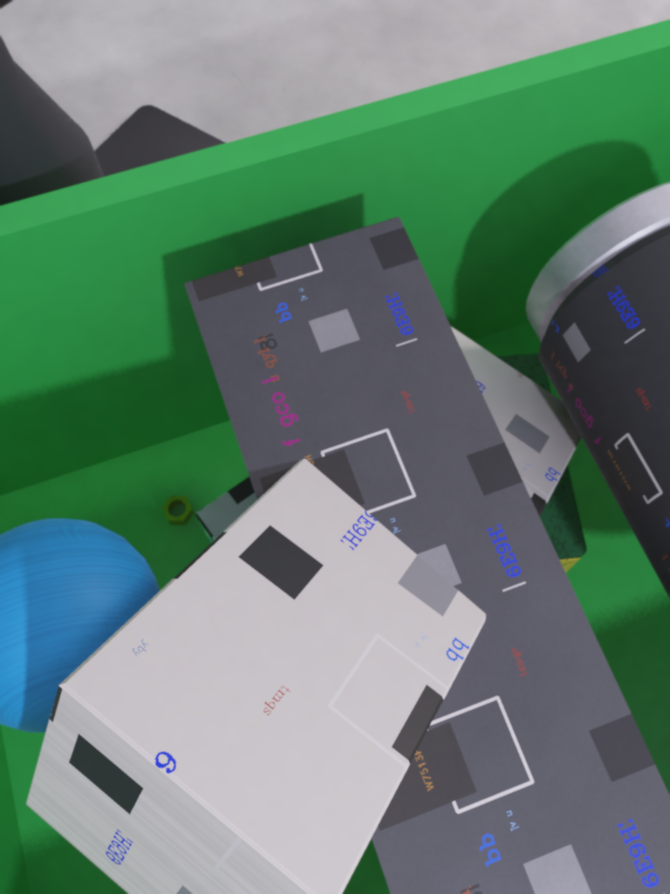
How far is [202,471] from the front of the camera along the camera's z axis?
38.9 cm

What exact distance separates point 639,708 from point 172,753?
0.848 feet

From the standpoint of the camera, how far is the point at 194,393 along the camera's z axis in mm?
365

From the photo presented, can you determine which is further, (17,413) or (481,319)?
(481,319)

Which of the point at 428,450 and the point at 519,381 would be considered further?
the point at 519,381

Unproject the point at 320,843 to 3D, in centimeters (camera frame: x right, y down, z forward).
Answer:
(-0.3, 7.6, 14.8)

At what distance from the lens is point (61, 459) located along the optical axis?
0.375 metres

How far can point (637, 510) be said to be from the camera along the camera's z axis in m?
0.242

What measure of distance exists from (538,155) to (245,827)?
25.9 cm

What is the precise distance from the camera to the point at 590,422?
253mm

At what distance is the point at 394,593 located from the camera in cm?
19.8

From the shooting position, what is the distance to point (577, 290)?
0.249m

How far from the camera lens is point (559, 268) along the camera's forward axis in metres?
0.256

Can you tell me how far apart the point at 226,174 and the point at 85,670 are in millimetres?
166

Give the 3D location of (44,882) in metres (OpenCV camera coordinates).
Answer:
(-0.118, 0.177, 0.316)

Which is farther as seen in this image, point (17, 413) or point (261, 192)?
point (17, 413)

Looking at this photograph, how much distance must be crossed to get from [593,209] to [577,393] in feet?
0.437
